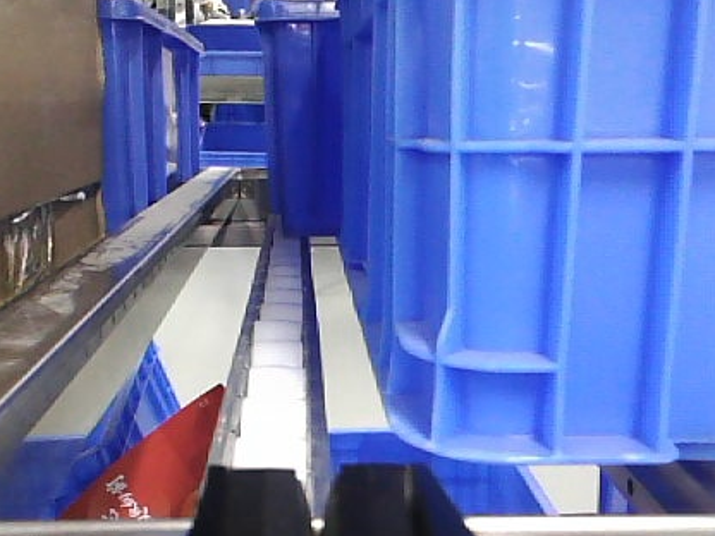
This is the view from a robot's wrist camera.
please estimate depth for the blue crate near (628, 172) Answer: 220 millimetres.
Guess how far the point at (433, 442) is from the lens. Answer: 236 millimetres.
From where the camera is, is the point at (401, 469) the more distant one compared to the point at (482, 112)? Answer: No.
How far away from the viewer does the point at (557, 148) sit? Answer: 214 millimetres.
how far the point at (557, 148) from the point at (674, 207) Answer: 33 millimetres.
What's the as-the-crow-flies distance from the point at (433, 442) to the blue crate near (628, 172)? Answer: 88 millimetres.
Camera-to-point at (674, 207) range? Answer: 218 millimetres.
